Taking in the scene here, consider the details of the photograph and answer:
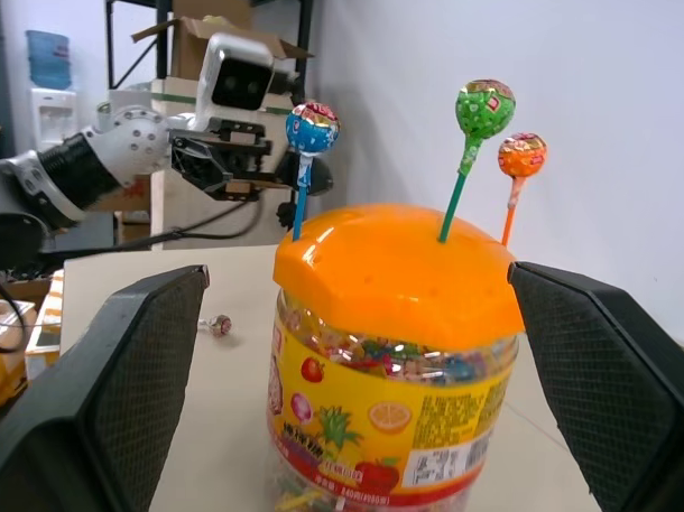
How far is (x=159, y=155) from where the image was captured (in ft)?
1.214

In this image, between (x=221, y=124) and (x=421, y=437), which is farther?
(x=221, y=124)

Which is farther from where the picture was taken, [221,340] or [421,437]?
[221,340]

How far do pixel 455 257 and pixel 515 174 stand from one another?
93 millimetres

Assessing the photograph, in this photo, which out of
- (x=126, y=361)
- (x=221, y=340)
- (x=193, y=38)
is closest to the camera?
(x=126, y=361)

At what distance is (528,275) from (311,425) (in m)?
0.170

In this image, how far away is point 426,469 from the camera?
228mm

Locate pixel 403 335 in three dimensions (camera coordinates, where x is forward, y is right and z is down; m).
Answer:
(0.197, 0.027, 0.035)

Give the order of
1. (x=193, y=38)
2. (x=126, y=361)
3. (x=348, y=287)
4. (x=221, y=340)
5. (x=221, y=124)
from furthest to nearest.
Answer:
(x=193, y=38) > (x=221, y=340) > (x=221, y=124) > (x=348, y=287) > (x=126, y=361)

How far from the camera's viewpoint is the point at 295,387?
0.770 feet

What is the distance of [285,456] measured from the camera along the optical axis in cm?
25.6

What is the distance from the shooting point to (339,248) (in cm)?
21.9

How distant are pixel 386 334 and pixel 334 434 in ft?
0.215

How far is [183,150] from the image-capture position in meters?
0.341

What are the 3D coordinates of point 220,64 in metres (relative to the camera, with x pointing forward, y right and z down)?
(0.305, -0.085, -0.134)

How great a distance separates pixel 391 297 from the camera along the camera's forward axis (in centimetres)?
19.6

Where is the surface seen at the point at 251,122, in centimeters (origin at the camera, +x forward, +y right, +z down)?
(34.5, -7.1, -10.5)

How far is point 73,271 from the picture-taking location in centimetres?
58.6

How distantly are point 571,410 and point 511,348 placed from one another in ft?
0.528

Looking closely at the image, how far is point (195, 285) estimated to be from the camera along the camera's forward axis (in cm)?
9.4

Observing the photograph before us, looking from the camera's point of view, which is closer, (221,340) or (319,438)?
(319,438)

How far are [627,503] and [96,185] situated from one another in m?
0.396
